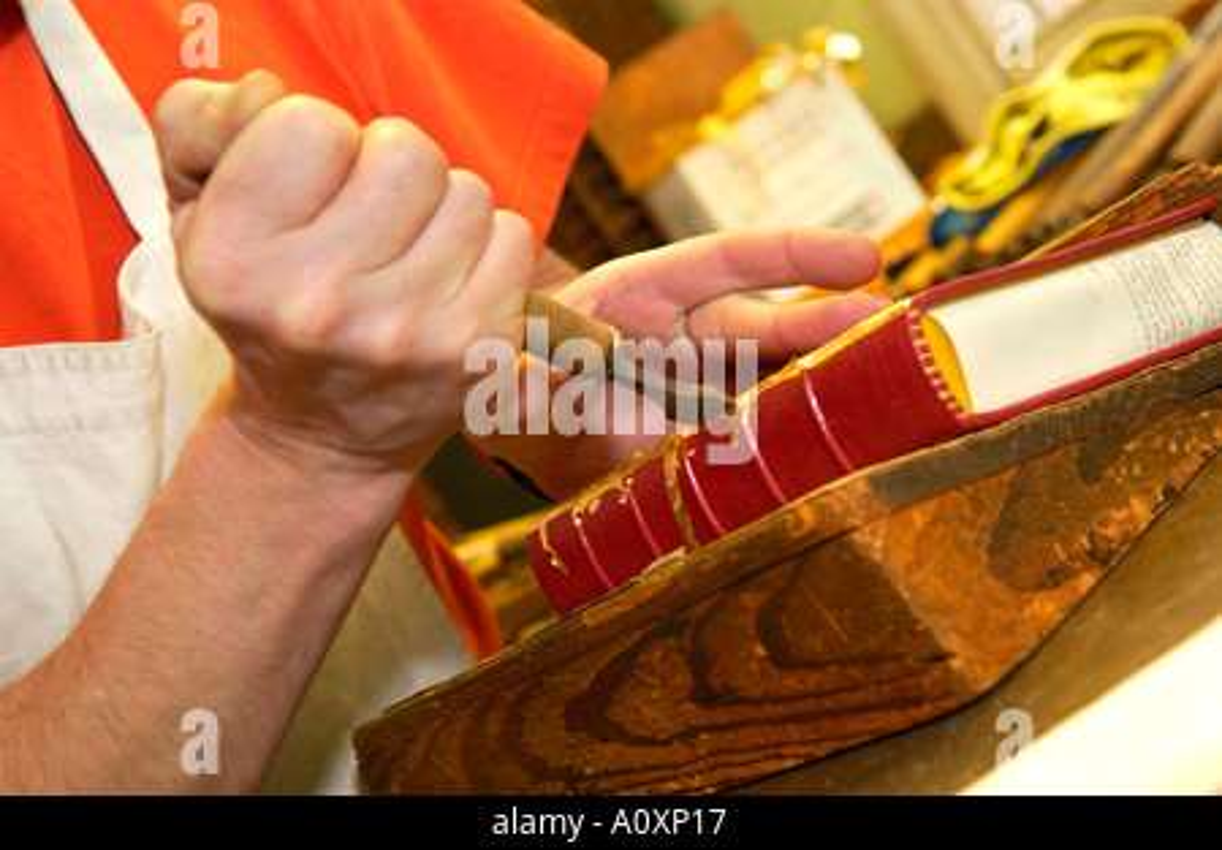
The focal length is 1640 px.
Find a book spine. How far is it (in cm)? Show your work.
Pixel: (767, 463)
Edge pixels: (539, 577), (930, 365)
Size in the image = sqrt((930 - 539)**2 + (577 - 365)**2) = 445 px
Actual size ~ 19.0 cm
Depth = focal length * actual size / size in the image = 1640 * 19.0 / 445 = 70.0 cm
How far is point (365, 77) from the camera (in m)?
0.968
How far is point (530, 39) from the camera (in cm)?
104.0
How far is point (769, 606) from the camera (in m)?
0.631
